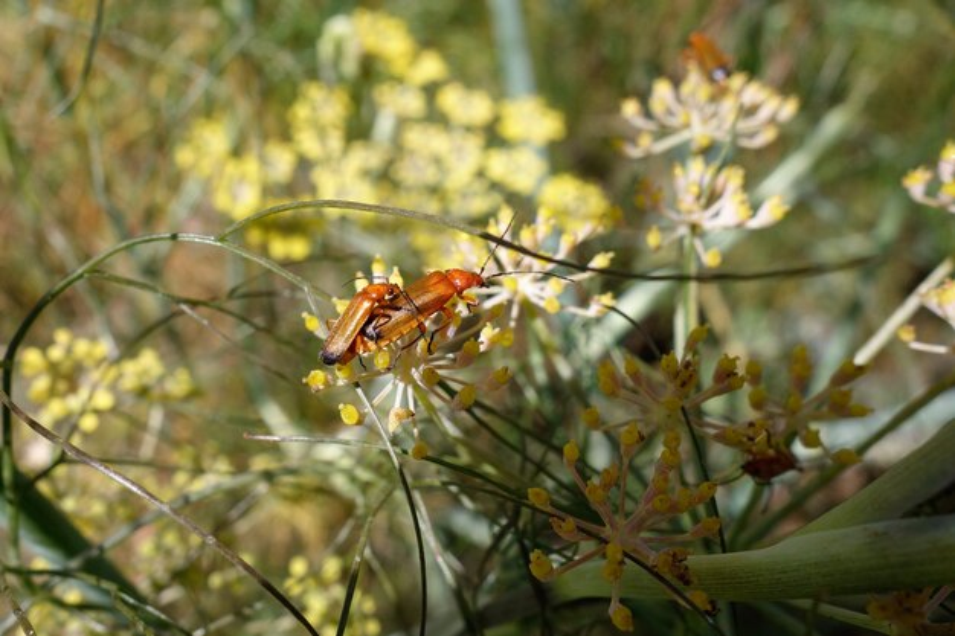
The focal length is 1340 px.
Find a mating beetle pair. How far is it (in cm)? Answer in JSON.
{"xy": [392, 313], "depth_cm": 8.8}
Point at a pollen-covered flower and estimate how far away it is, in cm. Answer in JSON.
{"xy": [629, 519], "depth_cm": 8.6}
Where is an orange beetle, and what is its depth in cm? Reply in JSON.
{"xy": [420, 305], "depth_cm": 8.8}
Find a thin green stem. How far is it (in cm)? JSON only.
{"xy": [687, 298], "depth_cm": 10.6}
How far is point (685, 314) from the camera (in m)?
0.11
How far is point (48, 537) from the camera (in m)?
0.10
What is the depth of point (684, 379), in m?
0.09
